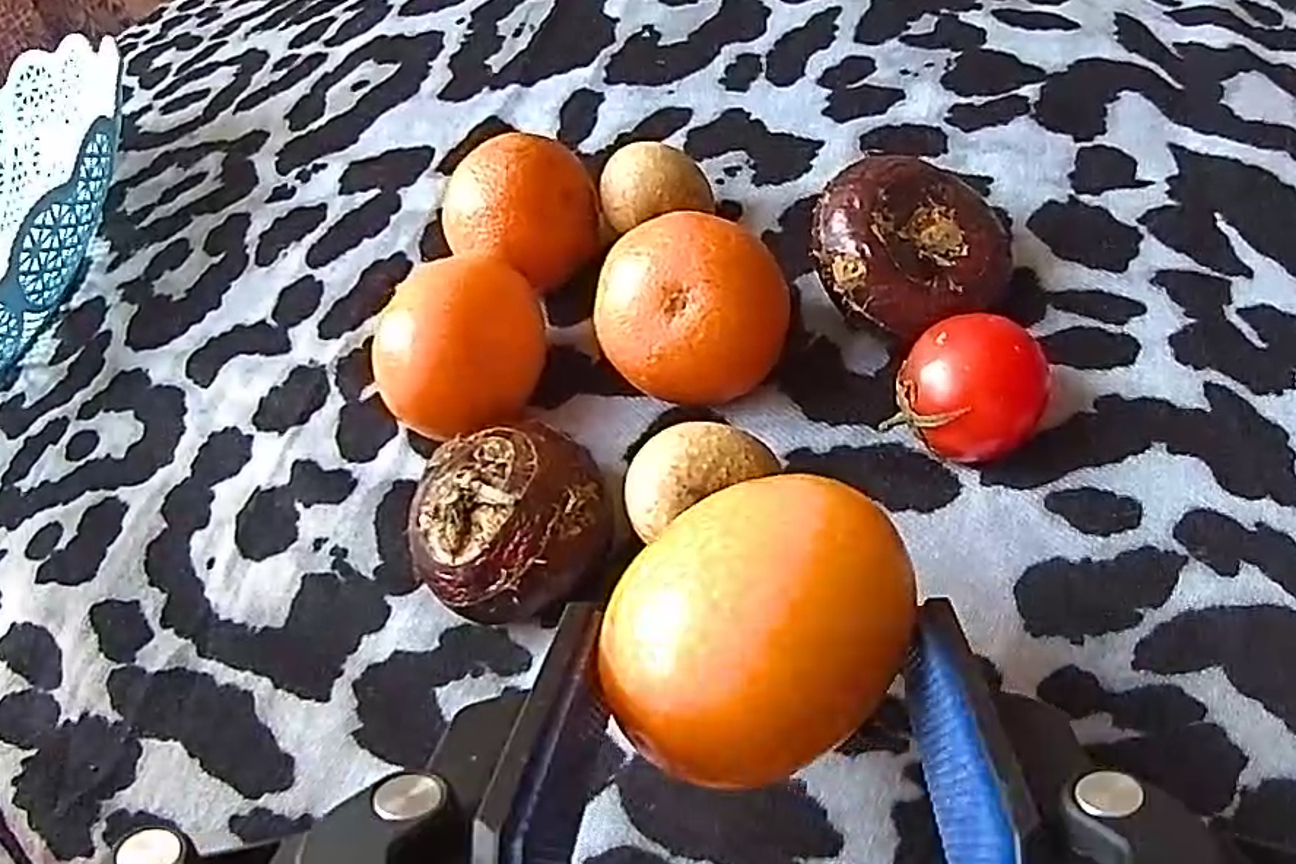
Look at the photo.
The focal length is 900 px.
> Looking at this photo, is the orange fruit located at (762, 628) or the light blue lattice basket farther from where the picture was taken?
The light blue lattice basket.
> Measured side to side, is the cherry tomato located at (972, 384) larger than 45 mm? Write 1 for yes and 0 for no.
0
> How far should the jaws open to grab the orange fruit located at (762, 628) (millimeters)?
42 mm.
